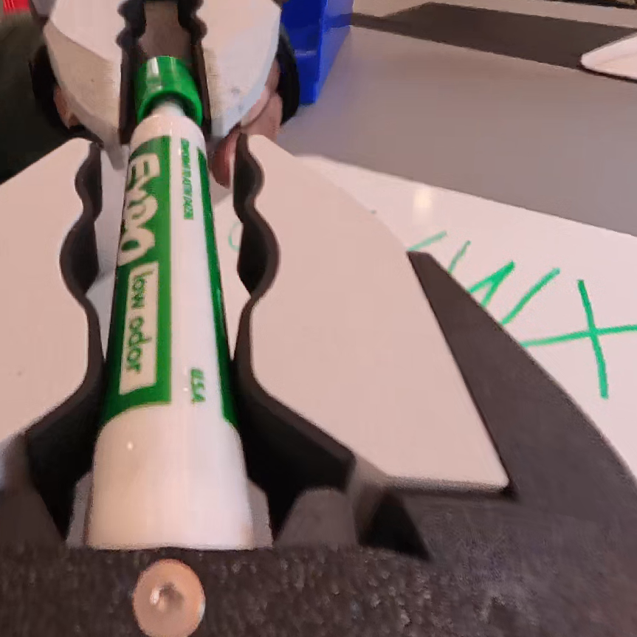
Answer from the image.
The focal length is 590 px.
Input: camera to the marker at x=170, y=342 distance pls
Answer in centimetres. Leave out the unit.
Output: 7.6
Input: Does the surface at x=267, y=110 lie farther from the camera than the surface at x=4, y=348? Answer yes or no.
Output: Yes.
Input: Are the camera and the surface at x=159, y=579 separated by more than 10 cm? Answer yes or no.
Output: No.
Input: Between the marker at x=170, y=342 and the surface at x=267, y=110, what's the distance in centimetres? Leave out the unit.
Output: 15.2
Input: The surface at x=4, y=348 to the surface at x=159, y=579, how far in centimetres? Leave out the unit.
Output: 3.5
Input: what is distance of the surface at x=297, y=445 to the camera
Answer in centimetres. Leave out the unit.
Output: 7.4
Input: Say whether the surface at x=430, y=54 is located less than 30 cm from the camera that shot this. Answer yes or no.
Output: No.
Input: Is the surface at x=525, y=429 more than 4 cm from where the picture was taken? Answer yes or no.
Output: Yes.
